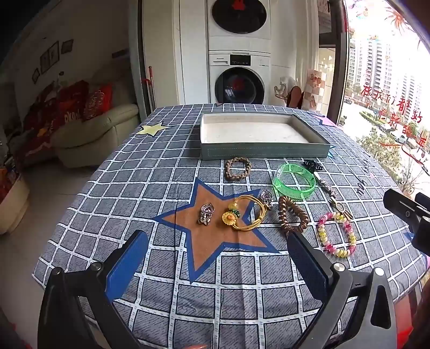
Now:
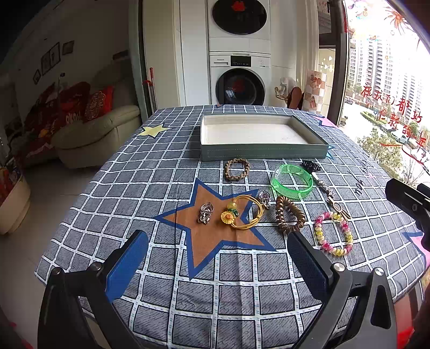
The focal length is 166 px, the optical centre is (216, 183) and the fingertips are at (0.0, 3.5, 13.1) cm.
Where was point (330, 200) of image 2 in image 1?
[332, 200]
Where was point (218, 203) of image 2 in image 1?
[218, 204]
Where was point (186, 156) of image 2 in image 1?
[186, 155]
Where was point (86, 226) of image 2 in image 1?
[83, 227]
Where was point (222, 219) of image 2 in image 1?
[224, 220]
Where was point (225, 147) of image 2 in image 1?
[225, 146]
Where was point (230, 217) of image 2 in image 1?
[231, 218]
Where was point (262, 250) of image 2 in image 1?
[265, 252]
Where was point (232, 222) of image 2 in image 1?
[234, 223]
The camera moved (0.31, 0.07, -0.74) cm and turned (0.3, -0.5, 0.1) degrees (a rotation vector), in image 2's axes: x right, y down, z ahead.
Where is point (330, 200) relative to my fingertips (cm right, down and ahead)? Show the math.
In image 1: (332, 200)
Lens distortion: too large to triangulate
Depth ≈ 22.0 cm
Right of the camera ≈ 18.1 cm
Down from the camera ≈ 2.7 cm
Offset = (right, down, depth) − fingertips = (18.1, 2.7, 22.0) − (0.0, 3.5, 13.1) = (18.1, -0.8, 8.9) cm
Would closing now pinch that exact spot? no
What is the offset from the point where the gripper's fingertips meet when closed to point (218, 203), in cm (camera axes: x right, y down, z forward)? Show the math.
In image 1: (218, 204)
Lens distortion: small
With the camera's turn undone = (218, 204) rotated by (-0.3, 0.5, -0.1) degrees = (219, 205)
Disparity in y = 205 − 203 = 2 px, too small to triangulate
Depth ≈ 23.9 cm
Right of the camera = (x − centre x) × depth / focal length = (218 − 216) × 23.9 / 166 = 0.3 cm
Down from the camera = (y − centre y) × depth / focal length = (203 − 183) × 23.9 / 166 = 2.9 cm
Offset = (right, down, depth) − fingertips = (0.3, 2.9, 23.9) − (0.0, 3.5, 13.1) = (0.3, -0.6, 10.8) cm
Would closing now pinch that exact spot? no
